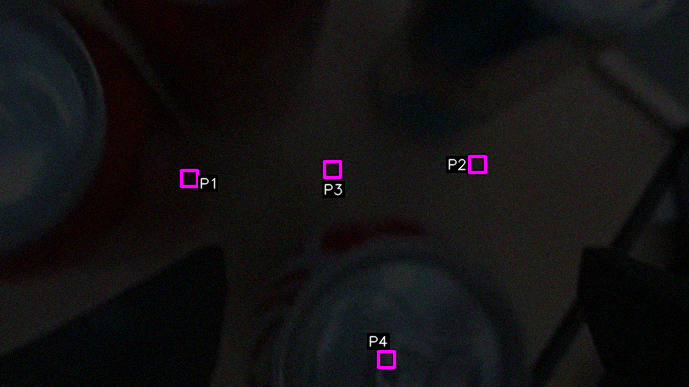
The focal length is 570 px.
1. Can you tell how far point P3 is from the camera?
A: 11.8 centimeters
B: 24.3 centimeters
B
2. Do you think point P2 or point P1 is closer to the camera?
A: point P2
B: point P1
B
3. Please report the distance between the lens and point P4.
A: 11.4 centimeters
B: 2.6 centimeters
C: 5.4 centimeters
A
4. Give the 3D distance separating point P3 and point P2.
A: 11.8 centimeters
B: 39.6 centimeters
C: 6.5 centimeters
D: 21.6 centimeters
C
